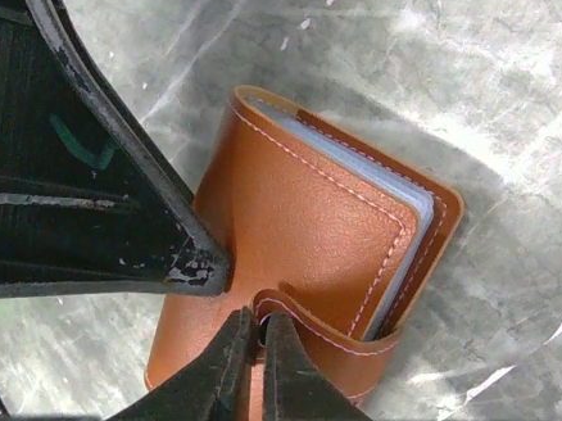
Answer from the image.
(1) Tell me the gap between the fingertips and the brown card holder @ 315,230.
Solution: 3.0 cm.
